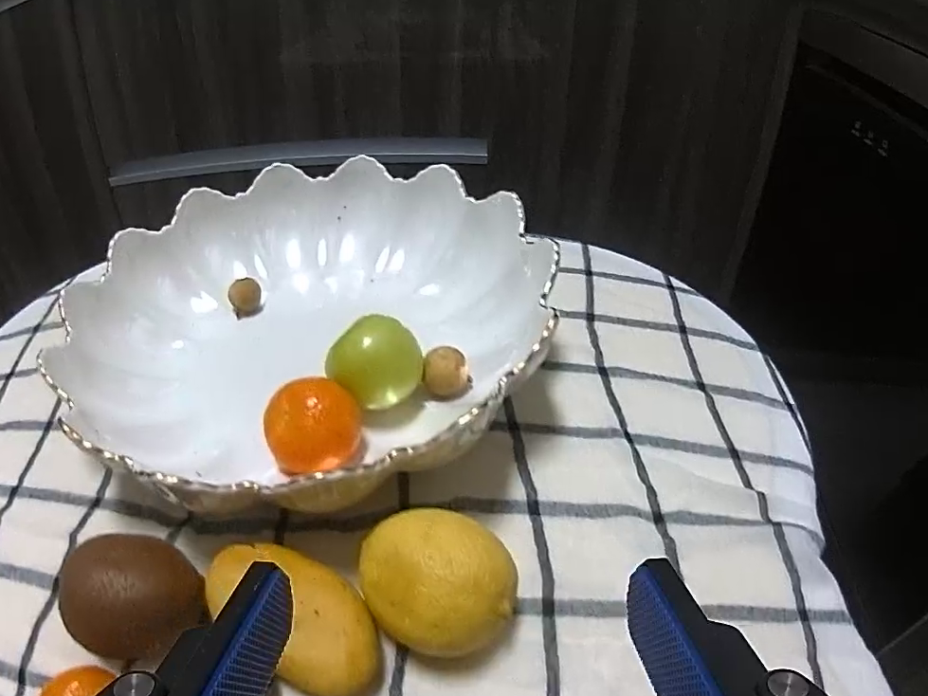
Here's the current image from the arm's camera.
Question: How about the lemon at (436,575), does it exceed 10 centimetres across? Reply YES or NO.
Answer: NO.

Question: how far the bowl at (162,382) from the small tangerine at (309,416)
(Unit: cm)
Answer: Around 12.8 centimetres.

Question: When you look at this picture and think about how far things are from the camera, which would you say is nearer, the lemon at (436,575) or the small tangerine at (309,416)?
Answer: The lemon.

